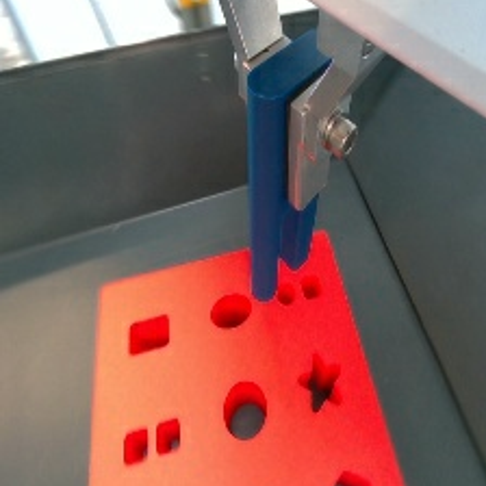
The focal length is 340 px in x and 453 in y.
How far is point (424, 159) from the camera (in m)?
0.386
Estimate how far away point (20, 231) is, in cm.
38.9
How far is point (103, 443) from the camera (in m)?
0.262
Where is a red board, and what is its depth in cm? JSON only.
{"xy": [183, 348], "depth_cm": 29.8}
